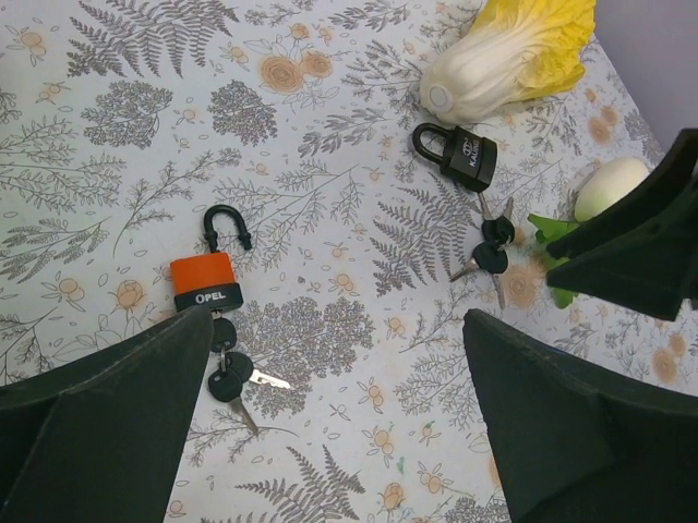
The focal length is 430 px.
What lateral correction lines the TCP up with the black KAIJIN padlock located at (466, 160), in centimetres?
Right 12.3 cm.
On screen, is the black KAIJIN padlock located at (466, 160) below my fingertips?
No.
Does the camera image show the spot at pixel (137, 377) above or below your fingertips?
Below.
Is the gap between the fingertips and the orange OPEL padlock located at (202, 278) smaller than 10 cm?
No.
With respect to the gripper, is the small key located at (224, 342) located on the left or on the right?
Left.
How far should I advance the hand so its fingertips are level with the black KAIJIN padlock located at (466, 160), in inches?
10.5 in.
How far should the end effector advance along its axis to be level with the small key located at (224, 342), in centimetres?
6.9 cm.
